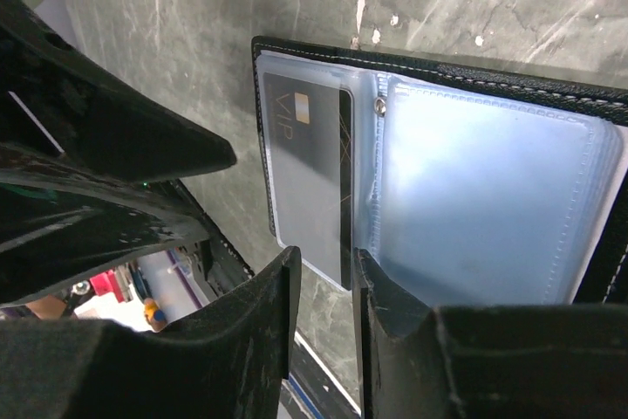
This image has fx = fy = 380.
forward gap from fingertips along the gripper's pointing direction to the dark VIP card at 307,106: 39 millimetres
left or right from the jaws to the card holder at 525,211: right
the dark VIP card at 307,106 offset from gripper (L/R): left: 7 millimetres
